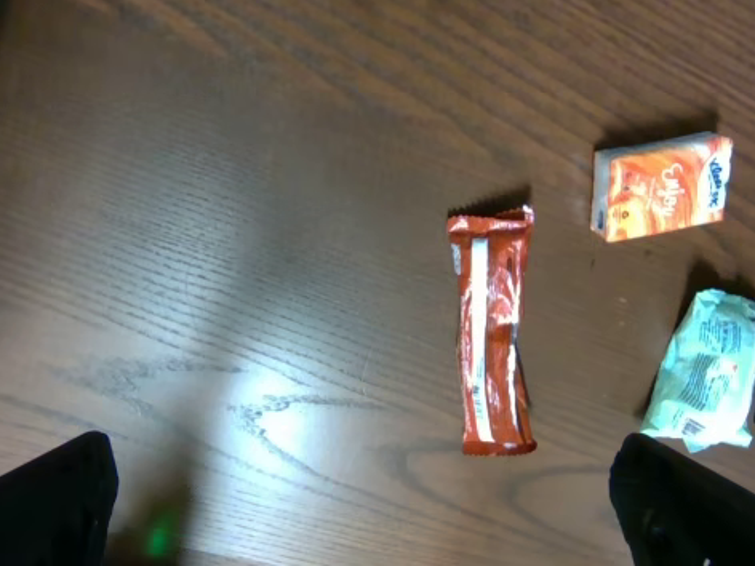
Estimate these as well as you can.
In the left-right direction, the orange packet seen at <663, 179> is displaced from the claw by 173 millimeters right.
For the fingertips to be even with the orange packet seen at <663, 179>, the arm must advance 221 millimeters.
